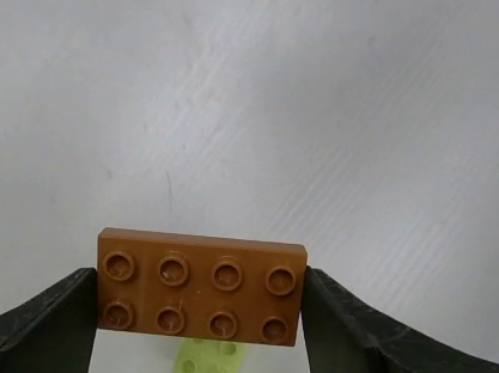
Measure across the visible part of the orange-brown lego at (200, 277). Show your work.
Physical size ≈ 3.2 cm
Endpoints: (195, 337), (204, 237)
Size in the image = √((204 - 195)² + (337 - 237)²) = 100 px
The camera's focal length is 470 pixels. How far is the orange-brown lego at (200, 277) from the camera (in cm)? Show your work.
Distance = focal length · physical size / size in the image = 470 · 3.2 / 100 = 15.0 cm
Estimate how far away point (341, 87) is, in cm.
25.0
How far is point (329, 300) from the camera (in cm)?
11.1
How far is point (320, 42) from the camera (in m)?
0.25
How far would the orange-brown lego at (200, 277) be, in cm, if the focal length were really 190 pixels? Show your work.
Distance = focal length · physical size / size in the image = 190 · 3.2 / 100 = 6.1 cm
